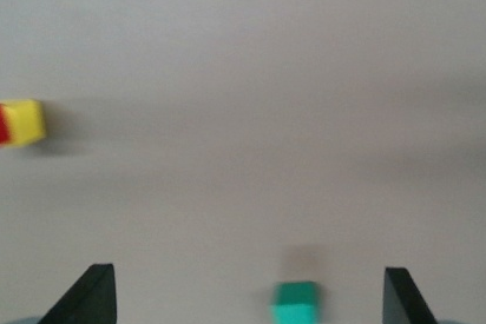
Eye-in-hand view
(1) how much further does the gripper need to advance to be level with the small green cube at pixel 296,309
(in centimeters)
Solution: 35.6
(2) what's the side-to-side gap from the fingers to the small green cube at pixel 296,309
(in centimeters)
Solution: right 2.8
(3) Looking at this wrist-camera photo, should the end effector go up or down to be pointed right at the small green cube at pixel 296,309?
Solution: down
